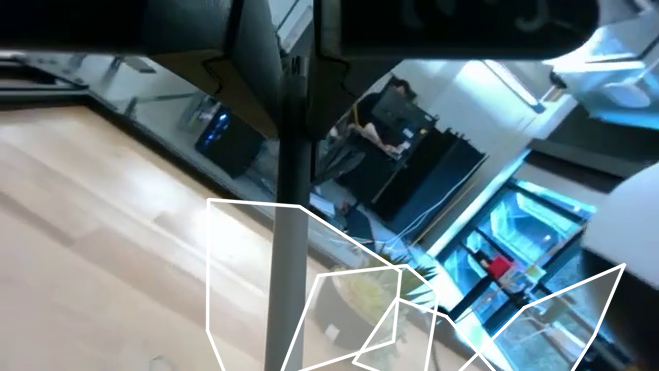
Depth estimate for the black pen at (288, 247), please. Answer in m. Roughly 0.09 m.
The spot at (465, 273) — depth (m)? Roughly 4.54 m.
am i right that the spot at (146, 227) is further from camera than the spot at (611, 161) Nope.
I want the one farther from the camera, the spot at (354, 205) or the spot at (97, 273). The spot at (354, 205).
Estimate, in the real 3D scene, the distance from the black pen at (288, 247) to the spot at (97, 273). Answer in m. Roughly 0.25 m.
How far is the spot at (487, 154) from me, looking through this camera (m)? Roughly 4.34 m.
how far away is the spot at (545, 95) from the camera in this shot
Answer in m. Roughly 3.93 m.
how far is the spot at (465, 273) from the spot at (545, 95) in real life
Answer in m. Roughly 2.46 m.
